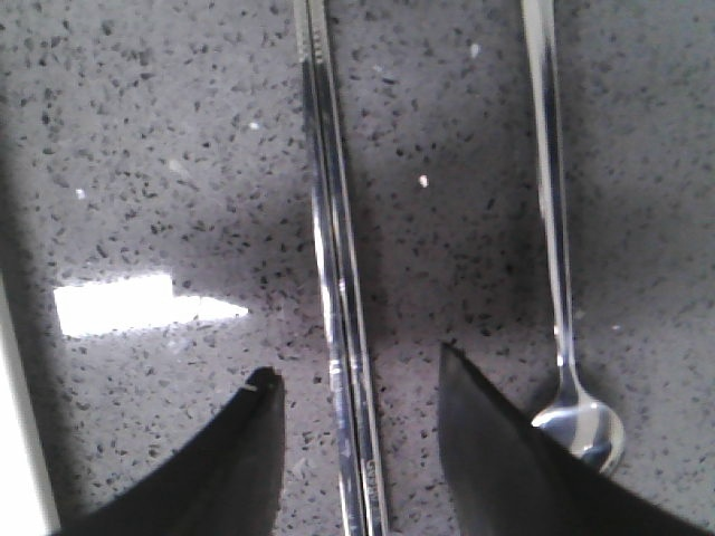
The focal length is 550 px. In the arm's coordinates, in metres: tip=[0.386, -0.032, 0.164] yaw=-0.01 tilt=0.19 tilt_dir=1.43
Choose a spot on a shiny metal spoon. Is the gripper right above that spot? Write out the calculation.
Shiny metal spoon: at (577, 419)
Where the gripper would land: (362, 334)
Offset right in the picture ~ 0.066 m
Offset up in the picture ~ -0.029 m
Picture right, in the arm's axes = (cos(yaw), sin(yaw)) = (cos(-0.01), sin(-0.01)) = (1.000, -0.010)
Picture up, in the arm's axes = (-sin(yaw), cos(yaw)) = (0.010, 1.000)
Move = offset right * picture right + offset up * picture up = 0.066 * (1.000, -0.010) + (-0.029) * (0.010, 1.000) = (0.066, -0.030) m
Goal = tip + move = (0.386, -0.032) + (0.066, -0.030) = (0.452, -0.062) m
Distance to move = sqrt(0.066**2 + (-0.030)**2) = 0.072 m
Lined up (within 0.02 m)? 0.072 >= 0.02, so no
